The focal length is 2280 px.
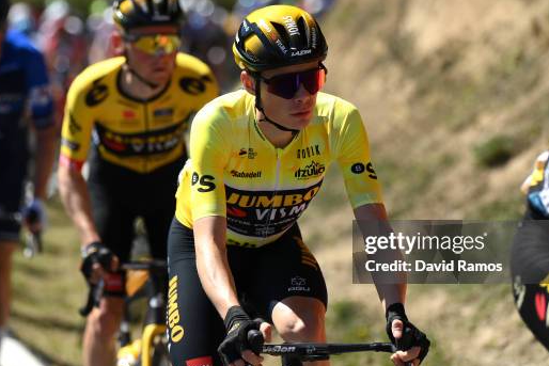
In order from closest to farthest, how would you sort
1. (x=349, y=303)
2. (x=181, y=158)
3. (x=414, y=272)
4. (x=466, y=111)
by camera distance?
(x=414, y=272) → (x=181, y=158) → (x=349, y=303) → (x=466, y=111)

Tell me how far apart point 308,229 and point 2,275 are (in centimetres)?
691

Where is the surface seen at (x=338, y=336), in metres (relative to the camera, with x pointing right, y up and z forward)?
(0.48, -1.16, 17.12)

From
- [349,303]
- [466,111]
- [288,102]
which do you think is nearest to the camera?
[288,102]

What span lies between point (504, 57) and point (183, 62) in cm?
829

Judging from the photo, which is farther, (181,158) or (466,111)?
(466,111)

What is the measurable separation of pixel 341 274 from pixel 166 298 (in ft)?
23.5

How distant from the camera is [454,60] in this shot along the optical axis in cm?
2383

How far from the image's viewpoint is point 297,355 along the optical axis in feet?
29.0

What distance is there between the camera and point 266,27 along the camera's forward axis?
9.59 metres

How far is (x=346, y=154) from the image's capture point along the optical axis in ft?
33.6

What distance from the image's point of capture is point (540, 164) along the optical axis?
388 inches

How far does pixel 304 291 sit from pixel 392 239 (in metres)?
0.47

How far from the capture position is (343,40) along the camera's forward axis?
96.4 ft

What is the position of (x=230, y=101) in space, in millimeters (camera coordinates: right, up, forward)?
(-198, 363, 10173)

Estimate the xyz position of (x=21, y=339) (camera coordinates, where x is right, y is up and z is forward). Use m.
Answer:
(-2.17, -1.35, 19.62)

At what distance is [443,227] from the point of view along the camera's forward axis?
45.5 ft

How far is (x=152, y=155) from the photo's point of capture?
14421mm

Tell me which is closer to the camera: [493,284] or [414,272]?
[414,272]

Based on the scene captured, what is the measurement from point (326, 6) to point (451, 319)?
139 feet

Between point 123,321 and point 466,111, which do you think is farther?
point 466,111

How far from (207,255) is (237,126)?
0.82 metres

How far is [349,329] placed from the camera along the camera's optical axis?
17.1 m
